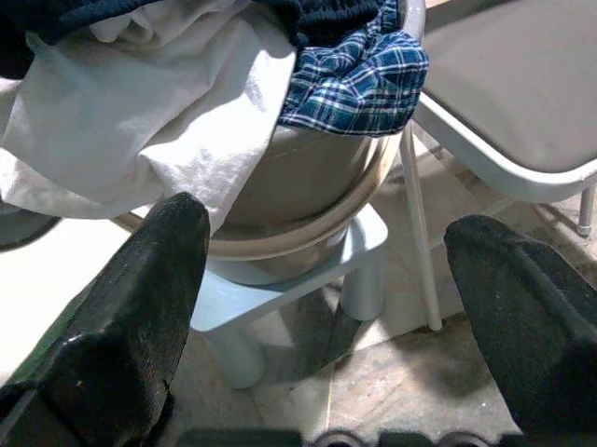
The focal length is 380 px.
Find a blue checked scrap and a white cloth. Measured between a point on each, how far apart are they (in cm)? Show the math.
Blue checked scrap: at (357, 88), depth ≈ 21.8 cm
White cloth: at (156, 111), depth ≈ 18.9 cm
Difference across the image ≈ 10.8 cm
Depth difference = 21.8 - 18.9 = 2.9 cm
Distance = √(difference across the image² + depth difference²) = √(10.8² + 2.9²) = 11.2 cm
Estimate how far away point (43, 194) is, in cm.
20.3
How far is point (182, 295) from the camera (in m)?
0.080
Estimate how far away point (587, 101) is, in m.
0.458
